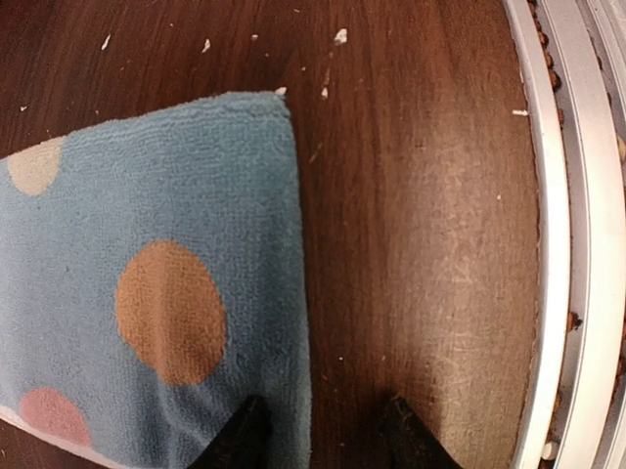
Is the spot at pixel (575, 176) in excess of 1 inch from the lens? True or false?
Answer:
true
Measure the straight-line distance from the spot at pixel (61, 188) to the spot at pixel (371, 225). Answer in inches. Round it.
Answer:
4 inches
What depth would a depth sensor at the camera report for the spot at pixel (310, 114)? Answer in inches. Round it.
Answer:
4 inches
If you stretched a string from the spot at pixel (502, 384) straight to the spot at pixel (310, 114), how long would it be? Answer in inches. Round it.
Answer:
4 inches
